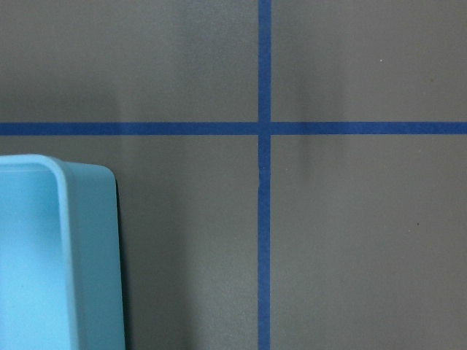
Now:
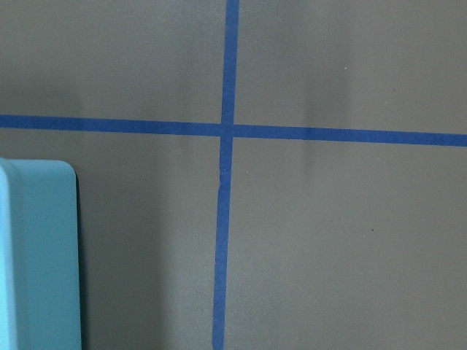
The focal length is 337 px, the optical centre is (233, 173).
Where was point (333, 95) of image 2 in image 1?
[370, 87]
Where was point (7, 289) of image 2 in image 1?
[68, 291]
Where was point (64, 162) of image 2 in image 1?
[105, 167]
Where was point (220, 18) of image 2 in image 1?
[253, 17]
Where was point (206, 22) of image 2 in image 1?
[240, 22]
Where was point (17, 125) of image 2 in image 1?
[55, 132]
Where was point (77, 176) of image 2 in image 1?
[117, 181]
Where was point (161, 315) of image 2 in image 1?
[205, 320]
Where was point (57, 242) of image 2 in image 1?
[104, 246]
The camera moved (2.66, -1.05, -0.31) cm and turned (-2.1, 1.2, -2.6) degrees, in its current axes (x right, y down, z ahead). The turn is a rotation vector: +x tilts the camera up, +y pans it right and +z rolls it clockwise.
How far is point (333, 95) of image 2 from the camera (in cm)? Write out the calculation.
Same point in image 1: (370, 87)
Lens distortion: small
Without the rotation = (370, 87) rotated by (2.1, -1.2, 2.6) degrees = (367, 81)
Disparity in x = 367 - 333 = 34 px
Pixels from centre = 367 - 233 = 134 px
Depth = (focal length * move right - pixels from centre * move ahead) / disparity = (337 * 2.66 - 134 * (-0.31)) / 34 = (896.42 - (-41.54)) / 34 = 937.96 / 34 = 27.6 cm
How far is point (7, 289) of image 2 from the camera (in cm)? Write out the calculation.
Same point in image 1: (68, 291)
Lens distortion: small
Without the rotation = (68, 291) rotated by (2.1, -1.2, 2.6) degrees = (56, 271)
Disparity in x = 56 - 7 = 49 px
Pixels from centre = 56 - 233 = -177 px
Depth = (focal length * move right - pixels from centre * move ahead) / disparity = (337 * 2.66 - (-177) * (-0.31)) / 49 = (896.42 - 54.87) / 49 = 841.55 / 49 = 17.2 cm
